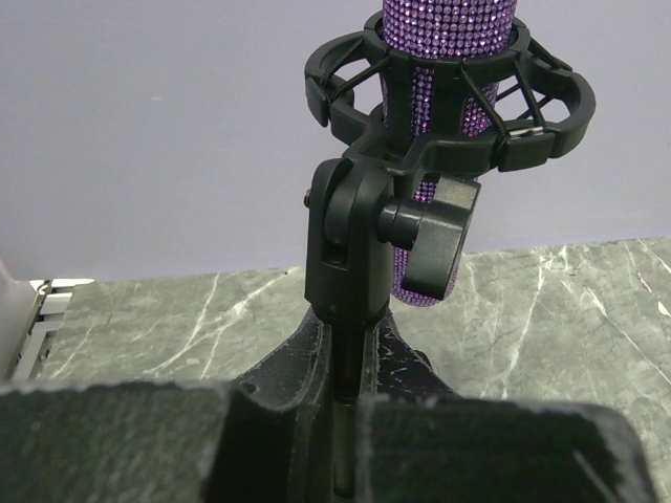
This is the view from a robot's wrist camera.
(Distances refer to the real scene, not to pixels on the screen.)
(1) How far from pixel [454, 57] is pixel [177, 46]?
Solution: Looks like 22.6 cm.
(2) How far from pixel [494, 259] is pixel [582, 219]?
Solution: Looks like 9.9 cm.
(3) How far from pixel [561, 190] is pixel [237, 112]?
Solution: Looks like 28.7 cm.
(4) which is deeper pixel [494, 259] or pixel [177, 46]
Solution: It's pixel [494, 259].
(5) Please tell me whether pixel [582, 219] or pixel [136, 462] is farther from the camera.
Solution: I think pixel [582, 219].
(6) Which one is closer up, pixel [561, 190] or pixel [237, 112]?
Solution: Pixel [237, 112].
